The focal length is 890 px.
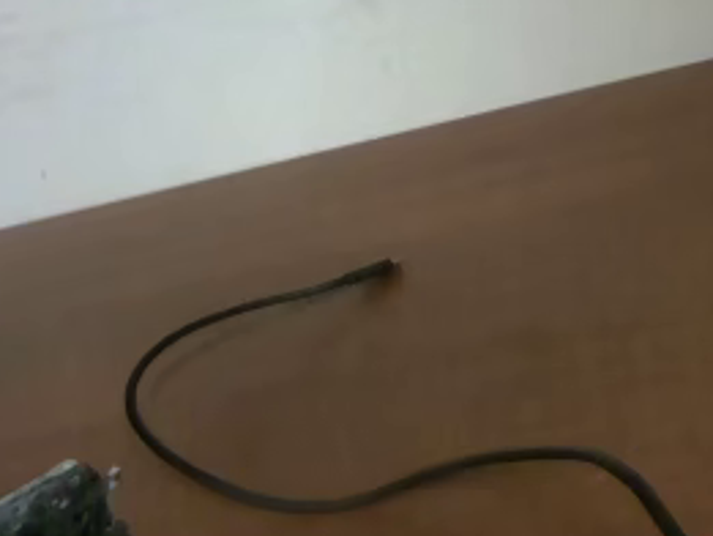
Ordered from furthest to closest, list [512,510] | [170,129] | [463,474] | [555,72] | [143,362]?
[170,129], [555,72], [143,362], [463,474], [512,510]

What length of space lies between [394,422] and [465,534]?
0.243 ft

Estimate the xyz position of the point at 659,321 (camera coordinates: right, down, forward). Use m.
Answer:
(0.132, 0.024, 0.374)

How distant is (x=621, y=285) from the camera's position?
1.325ft

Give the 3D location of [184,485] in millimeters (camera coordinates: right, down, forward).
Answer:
(-68, 90, 400)

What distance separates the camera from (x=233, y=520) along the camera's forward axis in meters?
0.37

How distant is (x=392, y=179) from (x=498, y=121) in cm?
8.7

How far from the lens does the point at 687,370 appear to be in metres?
0.34

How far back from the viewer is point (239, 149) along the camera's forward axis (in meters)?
0.66

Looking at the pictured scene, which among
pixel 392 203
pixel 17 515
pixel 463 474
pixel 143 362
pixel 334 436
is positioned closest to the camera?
pixel 17 515

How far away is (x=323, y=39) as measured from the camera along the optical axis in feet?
1.99

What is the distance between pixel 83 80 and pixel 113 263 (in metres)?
0.14

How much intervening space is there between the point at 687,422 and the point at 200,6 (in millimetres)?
431

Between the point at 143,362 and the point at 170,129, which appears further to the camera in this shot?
the point at 170,129

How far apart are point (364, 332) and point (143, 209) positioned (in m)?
0.28

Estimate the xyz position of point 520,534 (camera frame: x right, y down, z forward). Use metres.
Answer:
(0.058, 0.093, 0.311)

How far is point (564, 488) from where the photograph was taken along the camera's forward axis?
320mm

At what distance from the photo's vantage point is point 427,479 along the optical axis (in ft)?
1.15

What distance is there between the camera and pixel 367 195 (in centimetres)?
57.1

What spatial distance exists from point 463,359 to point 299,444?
0.257 ft

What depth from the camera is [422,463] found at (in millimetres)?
359

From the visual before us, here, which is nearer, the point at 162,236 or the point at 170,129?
the point at 162,236

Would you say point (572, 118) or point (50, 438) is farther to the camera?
point (572, 118)
